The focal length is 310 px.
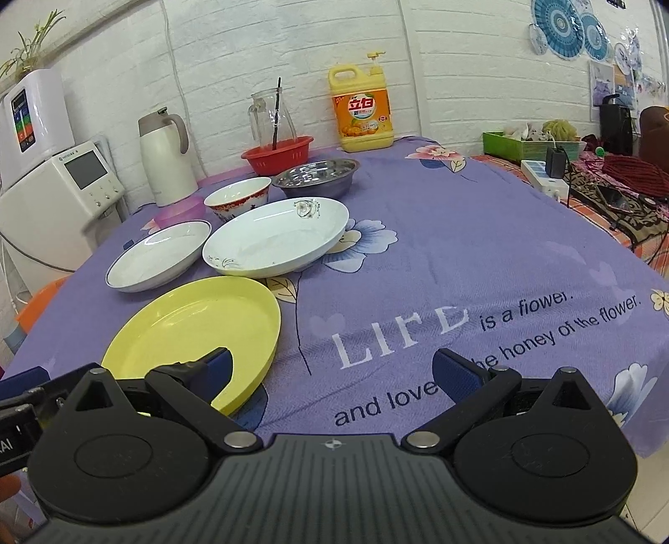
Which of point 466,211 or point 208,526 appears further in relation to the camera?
point 466,211

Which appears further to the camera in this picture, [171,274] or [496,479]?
[171,274]

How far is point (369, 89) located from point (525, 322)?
2.264 feet

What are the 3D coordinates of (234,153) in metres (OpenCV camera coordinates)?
(-0.289, -0.345, 0.828)

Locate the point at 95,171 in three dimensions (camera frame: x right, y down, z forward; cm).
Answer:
(-69.5, -29.4, 67.5)

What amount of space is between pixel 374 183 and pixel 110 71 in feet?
2.874

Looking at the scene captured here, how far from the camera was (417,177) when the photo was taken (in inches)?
19.94

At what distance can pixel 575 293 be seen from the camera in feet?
0.677

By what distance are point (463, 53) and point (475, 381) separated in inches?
40.19

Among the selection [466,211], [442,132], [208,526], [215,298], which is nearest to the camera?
[208,526]

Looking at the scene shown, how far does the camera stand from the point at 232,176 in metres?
0.805

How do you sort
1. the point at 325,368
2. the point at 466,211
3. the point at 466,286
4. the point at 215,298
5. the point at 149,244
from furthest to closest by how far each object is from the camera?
the point at 149,244
the point at 466,211
the point at 215,298
the point at 466,286
the point at 325,368

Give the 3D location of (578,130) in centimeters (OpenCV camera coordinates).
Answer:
(100.1, -58.0, 88.2)

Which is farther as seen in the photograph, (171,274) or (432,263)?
(171,274)

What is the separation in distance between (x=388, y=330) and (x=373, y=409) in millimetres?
63

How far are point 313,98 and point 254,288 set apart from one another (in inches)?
27.78

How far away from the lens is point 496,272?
25.7 centimetres

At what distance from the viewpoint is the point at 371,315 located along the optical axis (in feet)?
0.809

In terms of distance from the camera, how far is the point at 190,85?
2.295ft

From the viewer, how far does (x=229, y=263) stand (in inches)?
13.83

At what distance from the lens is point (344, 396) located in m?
0.190

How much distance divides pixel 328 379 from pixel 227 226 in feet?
0.905

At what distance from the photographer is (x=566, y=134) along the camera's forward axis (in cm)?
70.2
